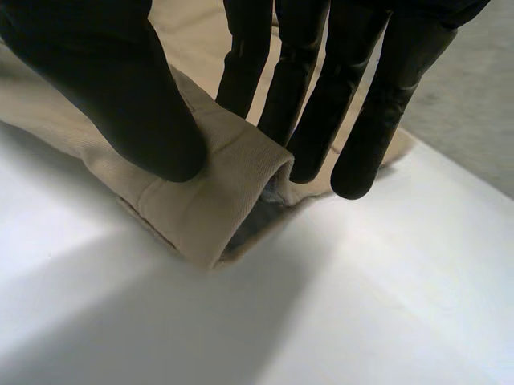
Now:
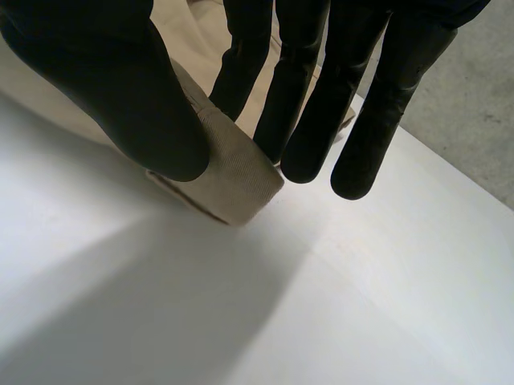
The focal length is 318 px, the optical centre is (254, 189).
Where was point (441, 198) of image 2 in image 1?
[509, 233]
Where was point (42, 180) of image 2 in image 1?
[95, 225]
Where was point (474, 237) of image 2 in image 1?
out of view
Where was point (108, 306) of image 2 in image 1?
out of view
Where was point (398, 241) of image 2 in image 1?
[485, 288]
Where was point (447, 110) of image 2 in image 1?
[496, 136]
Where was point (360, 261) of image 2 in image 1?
[453, 315]
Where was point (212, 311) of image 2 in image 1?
out of view
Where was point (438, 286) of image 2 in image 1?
out of view
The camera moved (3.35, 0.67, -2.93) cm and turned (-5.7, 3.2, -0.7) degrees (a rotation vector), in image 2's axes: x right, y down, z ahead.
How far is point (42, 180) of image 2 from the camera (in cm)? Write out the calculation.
Match in image 1: (95, 225)
Lens distortion: small
Corrected for the turn = (95, 225) rotated by (5.7, -3.2, 0.7) degrees = (73, 192)
Shift in x = 73 - 42 = 31 px
Pixels from centre = 73 - 254 = -181 px
Depth = (focal length × move right - pixels from centre × move ahead) / shift = (318 × 3.35 - (-181) × (-2.93)) / 31 = (1065.3 - 530.33) / 31 = 534.97 / 31 = 17.3 cm
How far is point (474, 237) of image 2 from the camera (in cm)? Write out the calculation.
Match in image 1: out of view, so can't triangulate
Estimated depth ≈ 40.0 cm
